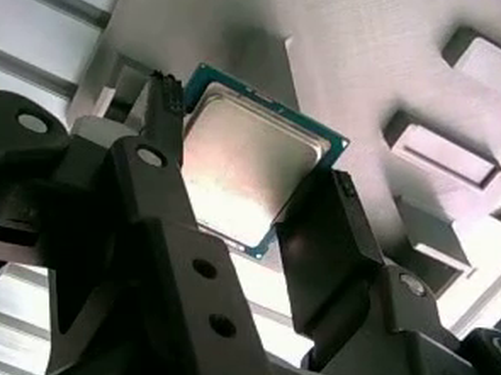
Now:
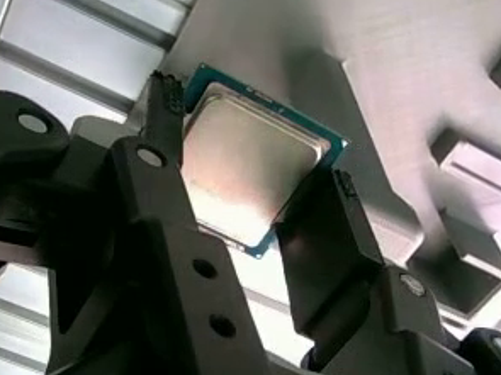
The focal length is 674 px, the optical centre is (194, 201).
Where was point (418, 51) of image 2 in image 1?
[365, 28]
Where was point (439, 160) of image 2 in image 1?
[390, 144]
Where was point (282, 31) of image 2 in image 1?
[223, 7]
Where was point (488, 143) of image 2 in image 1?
[443, 126]
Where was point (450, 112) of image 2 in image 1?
[403, 94]
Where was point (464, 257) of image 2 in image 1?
[417, 246]
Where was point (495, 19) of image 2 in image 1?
out of view
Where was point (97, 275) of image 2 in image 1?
on the gripper
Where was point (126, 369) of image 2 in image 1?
on the gripper
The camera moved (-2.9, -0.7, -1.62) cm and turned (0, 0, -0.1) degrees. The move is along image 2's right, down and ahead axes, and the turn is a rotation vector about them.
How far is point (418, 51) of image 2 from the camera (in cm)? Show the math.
In image 1: (365, 28)
Lens distortion: small
Without the rotation = (365, 28) rotated by (0, 0, 0.1) degrees = (365, 28)
Shift in x = 365 - 418 = -53 px
Pixels from centre = 365 - 194 = 171 px
Depth = (focal length * move right - pixels from centre * move ahead) / shift = (674 * (-2.9) - 171 * (-1.62)) / (-53) = (-1954.6 - (-277.02)) / (-53) = -1677.58 / (-53) = 31.7 cm
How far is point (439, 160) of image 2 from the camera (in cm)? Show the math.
In image 1: (390, 144)
Lens distortion: small
Without the rotation = (390, 144) rotated by (0, 0, 0.1) degrees = (390, 144)
Shift in x = 390 - 439 = -49 px
Pixels from centre = 390 - 194 = 196 px
Depth = (focal length * move right - pixels from centre * move ahead) / shift = (674 * (-2.9) - 196 * (-1.62)) / (-49) = (-1954.6 - (-317.52)) / (-49) = -1637.08 / (-49) = 33.4 cm
